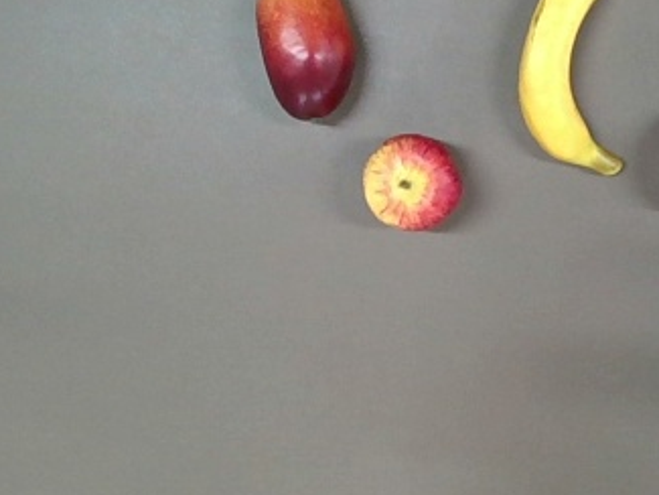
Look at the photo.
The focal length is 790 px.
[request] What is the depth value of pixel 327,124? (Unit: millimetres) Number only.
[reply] 623
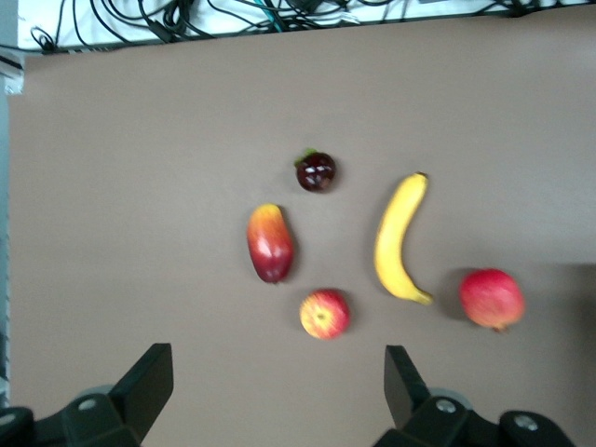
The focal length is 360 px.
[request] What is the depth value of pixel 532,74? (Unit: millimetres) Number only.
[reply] 510
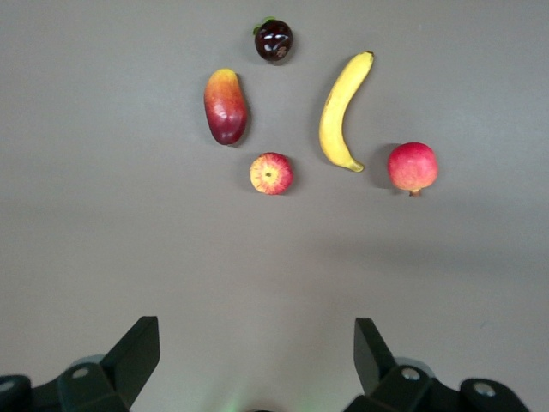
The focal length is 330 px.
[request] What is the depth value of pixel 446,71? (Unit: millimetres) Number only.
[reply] 539
